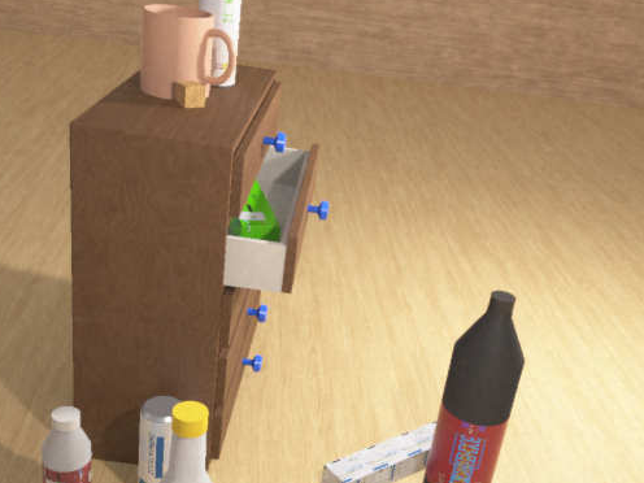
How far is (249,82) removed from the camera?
3.903 feet

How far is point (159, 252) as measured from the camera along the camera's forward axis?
95.1 centimetres

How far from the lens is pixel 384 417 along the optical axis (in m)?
1.238

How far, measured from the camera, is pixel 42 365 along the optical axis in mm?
1258

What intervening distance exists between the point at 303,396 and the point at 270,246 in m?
0.387

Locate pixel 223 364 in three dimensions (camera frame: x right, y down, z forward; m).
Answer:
(-0.122, 0.153, 1.022)

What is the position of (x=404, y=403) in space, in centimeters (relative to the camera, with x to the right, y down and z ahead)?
(13.0, 25.6, 128.1)

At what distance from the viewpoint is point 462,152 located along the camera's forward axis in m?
2.653

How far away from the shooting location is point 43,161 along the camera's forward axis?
2.077 metres

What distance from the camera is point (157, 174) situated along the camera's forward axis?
0.915 metres

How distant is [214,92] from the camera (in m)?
1.108

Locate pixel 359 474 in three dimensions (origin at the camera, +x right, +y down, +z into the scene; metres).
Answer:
(0.048, 0.303, 1.049)

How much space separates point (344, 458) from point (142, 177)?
0.454 metres

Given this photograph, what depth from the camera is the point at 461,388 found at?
0.972 meters
